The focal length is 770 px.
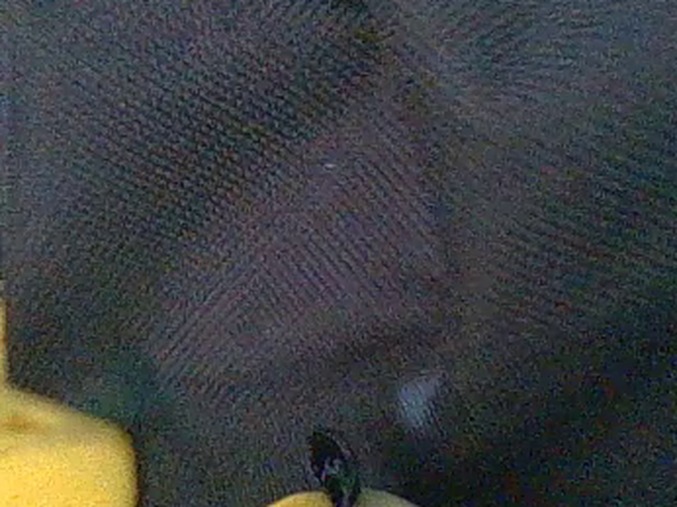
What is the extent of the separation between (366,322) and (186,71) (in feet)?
0.119

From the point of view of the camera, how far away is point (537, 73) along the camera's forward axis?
78mm

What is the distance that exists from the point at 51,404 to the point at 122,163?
0.035 metres

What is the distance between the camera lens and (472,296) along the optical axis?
0.281ft

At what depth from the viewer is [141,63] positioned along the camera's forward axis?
0.090 meters

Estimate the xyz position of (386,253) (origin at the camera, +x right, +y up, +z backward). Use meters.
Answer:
(0.006, 0.000, -0.091)

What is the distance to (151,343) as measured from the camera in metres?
0.101

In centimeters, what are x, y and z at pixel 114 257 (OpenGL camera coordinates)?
(-2.8, -0.1, -9.7)

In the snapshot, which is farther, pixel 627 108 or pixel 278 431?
pixel 278 431

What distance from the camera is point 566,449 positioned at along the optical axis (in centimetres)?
9.2

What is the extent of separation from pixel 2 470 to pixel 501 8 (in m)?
0.078

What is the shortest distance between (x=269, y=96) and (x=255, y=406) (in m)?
0.039

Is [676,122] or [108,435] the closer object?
[676,122]

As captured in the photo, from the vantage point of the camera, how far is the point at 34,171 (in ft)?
0.313

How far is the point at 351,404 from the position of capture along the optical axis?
0.097 meters

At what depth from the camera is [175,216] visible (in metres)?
0.095

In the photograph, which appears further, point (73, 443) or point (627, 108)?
point (73, 443)

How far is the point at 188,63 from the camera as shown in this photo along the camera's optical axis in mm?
89

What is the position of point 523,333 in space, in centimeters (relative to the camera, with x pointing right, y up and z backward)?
(2.0, -0.9, -8.4)

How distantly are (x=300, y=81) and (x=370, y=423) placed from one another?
1.69 inches

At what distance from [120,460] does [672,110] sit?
80 mm
